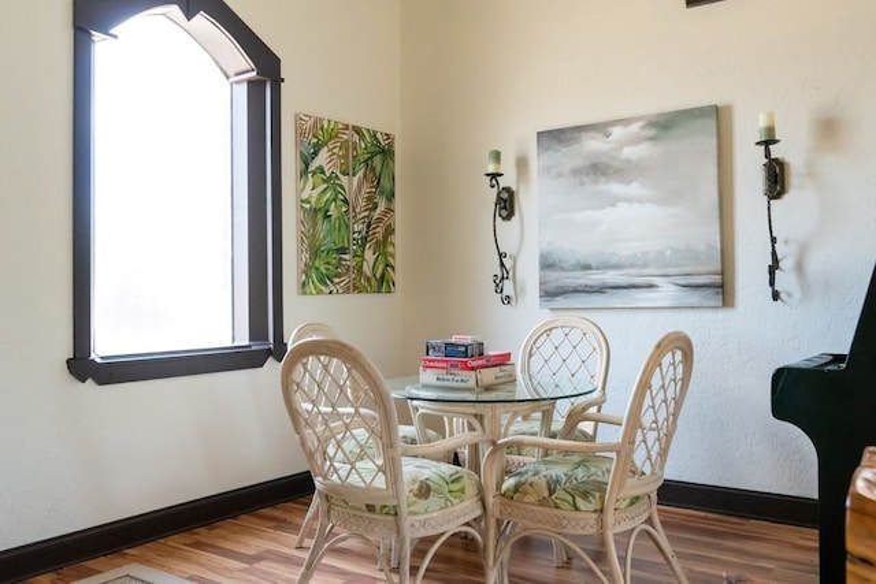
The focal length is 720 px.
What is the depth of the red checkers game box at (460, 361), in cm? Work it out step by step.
Endpoints: (421, 365), (510, 359)
Physical size ≈ 32.2 cm
Apparent size = √((510 - 421)² + (365 - 359)²) = 89 px
Depth = focal length · physical size / apparent size = 720 · 32.2 / 89 = 260.5 cm
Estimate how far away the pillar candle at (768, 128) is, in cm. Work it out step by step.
Endpoints: (765, 112), (767, 140)
Physical size ≈ 12.3 cm
Apparent size = √((767 - 765)² + (140 - 112)²) = 28 px
Depth = focal length · physical size / apparent size = 720 · 12.3 / 28 = 316.3 cm
